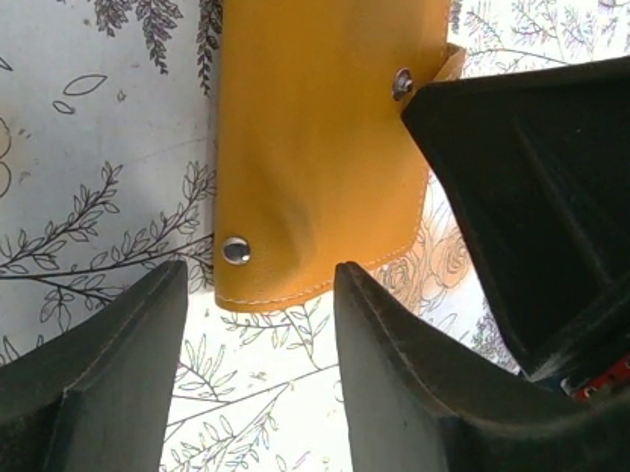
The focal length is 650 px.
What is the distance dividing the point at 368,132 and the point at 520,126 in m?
0.038

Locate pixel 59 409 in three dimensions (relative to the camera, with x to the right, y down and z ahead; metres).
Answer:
(-0.027, 0.018, 0.068)

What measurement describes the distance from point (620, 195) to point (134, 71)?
0.097 meters

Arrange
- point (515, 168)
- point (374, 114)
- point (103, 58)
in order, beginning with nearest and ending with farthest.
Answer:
point (103, 58), point (515, 168), point (374, 114)

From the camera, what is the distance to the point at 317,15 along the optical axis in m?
0.141

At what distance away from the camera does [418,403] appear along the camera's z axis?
0.074 metres

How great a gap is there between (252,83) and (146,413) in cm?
7.2

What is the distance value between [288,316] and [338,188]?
1.75 inches

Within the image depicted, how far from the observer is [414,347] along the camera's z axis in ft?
0.316

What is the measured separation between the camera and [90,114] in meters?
0.123

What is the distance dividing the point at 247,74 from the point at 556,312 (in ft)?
0.264

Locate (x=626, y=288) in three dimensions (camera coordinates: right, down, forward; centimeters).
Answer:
(5.2, 0.9, 11.3)

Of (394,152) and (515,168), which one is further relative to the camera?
(394,152)

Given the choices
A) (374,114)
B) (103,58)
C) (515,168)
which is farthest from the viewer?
(374,114)

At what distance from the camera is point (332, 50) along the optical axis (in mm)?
148

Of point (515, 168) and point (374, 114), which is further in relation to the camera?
point (374, 114)

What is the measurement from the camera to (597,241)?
0.128 meters

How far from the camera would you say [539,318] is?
13.5 centimetres

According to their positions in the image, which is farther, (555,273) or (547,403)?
(555,273)

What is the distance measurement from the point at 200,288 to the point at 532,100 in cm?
8.7

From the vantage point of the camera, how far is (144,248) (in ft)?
0.465

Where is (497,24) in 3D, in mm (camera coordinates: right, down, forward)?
(66, -77, 238)

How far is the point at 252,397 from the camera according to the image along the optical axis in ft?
0.606
